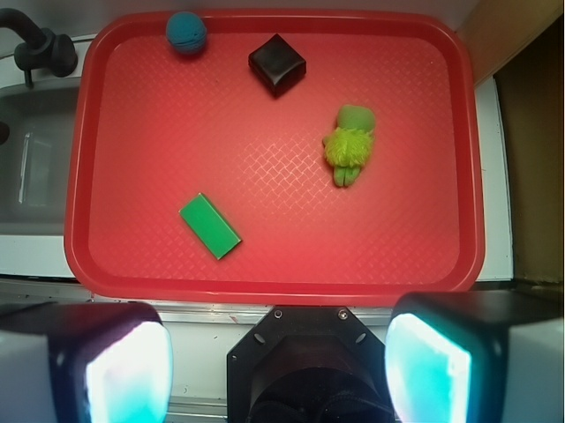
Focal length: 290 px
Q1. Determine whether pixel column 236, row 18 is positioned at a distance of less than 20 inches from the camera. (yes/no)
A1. Yes.

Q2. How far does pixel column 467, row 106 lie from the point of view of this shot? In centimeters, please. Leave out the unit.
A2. 30

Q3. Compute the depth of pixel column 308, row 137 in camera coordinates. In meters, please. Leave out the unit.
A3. 0.32

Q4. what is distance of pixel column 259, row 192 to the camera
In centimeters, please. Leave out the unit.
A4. 31

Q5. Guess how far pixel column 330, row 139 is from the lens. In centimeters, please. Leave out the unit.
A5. 30

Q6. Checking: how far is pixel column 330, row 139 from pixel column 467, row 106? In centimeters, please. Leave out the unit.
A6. 16

